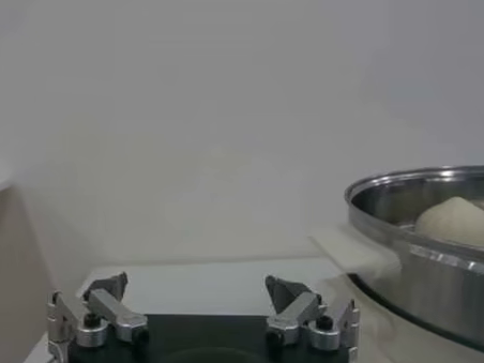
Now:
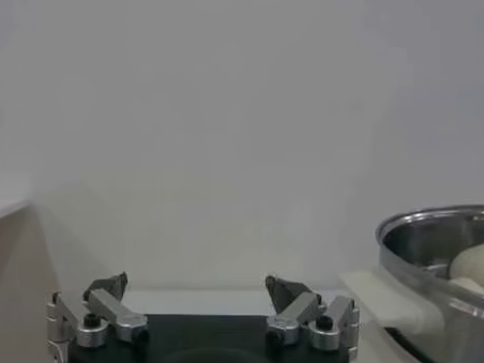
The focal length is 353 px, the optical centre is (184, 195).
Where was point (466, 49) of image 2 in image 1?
[435, 22]
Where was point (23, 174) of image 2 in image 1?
[4, 155]
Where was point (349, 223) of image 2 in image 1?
[326, 194]
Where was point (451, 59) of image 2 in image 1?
[421, 32]
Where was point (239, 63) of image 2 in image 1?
[217, 39]
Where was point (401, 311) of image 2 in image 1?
[362, 258]
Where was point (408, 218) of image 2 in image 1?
[376, 182]
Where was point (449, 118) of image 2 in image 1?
[419, 89]
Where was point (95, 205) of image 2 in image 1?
[79, 184]
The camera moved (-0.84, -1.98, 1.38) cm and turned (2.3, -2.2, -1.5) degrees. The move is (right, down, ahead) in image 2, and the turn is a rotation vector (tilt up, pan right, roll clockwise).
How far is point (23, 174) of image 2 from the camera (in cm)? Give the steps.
Match in image 1: (4, 155)
Lens distortion: small
Without the rotation = (4, 155) rotated by (-2.3, 2.2, 1.5) degrees = (22, 165)
Shift in y = 165 - 174 = -9 px, too small to triangulate
Depth by eye ≈ 75.3 cm
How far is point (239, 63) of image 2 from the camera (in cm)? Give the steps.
Match in image 1: (217, 39)
Lens distortion: small
Without the rotation = (217, 39) rotated by (-2.3, 2.2, 1.5) degrees = (234, 56)
Shift in y = 56 - 63 = -7 px, too small to triangulate
Depth by eye ≈ 65.2 cm
